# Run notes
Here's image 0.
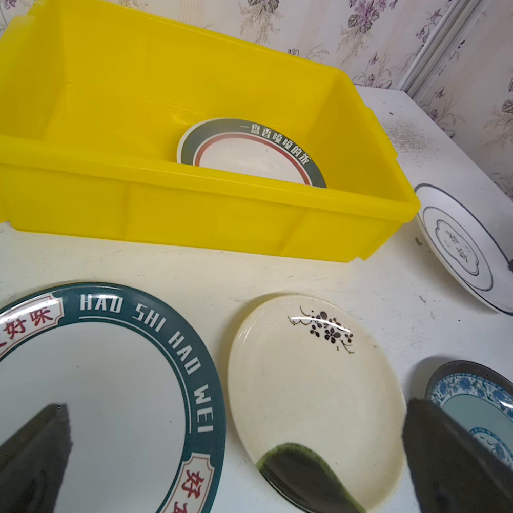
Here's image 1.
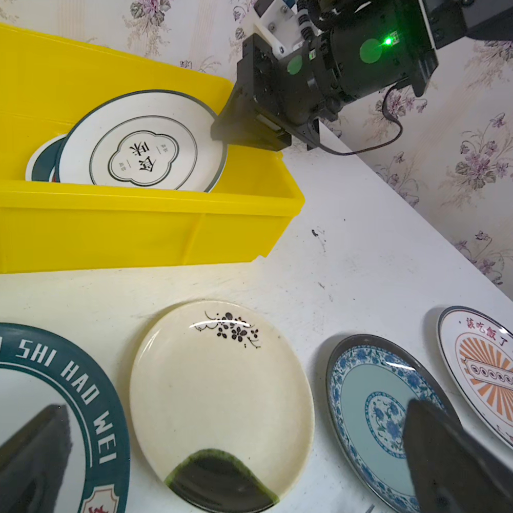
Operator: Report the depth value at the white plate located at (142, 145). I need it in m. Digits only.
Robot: 0.361
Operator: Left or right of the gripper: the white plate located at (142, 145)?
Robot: left
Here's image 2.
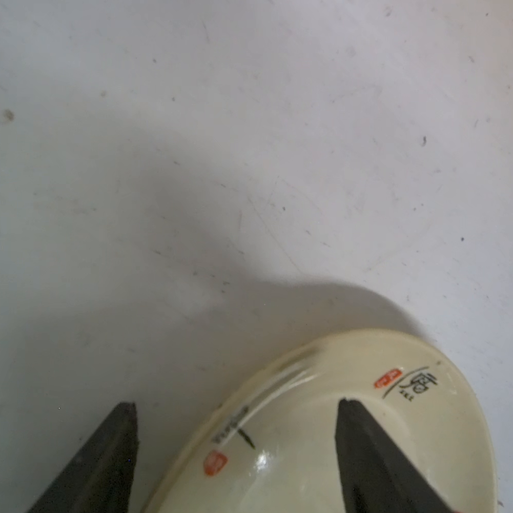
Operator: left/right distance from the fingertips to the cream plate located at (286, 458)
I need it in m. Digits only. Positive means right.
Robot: +0.016
